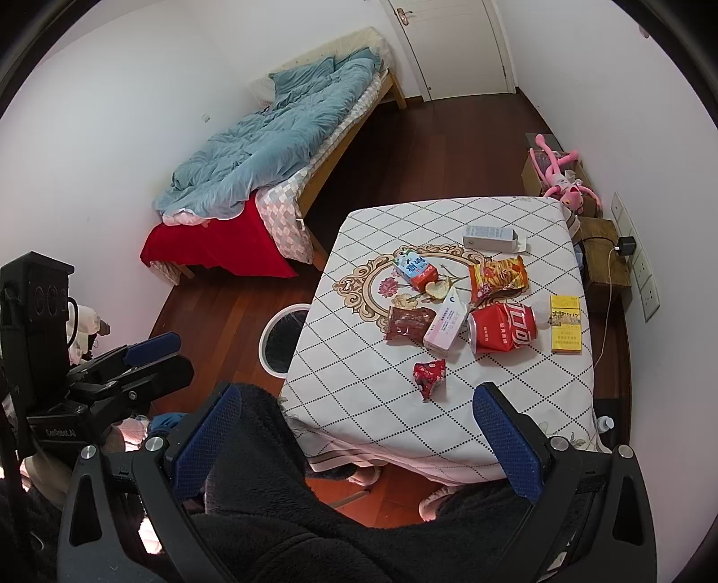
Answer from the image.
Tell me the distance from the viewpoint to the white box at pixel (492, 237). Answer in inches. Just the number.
19

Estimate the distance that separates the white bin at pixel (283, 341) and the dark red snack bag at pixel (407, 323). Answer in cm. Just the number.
59

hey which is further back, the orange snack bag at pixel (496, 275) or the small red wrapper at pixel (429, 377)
orange snack bag

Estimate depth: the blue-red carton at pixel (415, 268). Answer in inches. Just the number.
21

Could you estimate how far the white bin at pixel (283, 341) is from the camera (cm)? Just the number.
94

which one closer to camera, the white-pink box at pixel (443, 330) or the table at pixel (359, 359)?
white-pink box

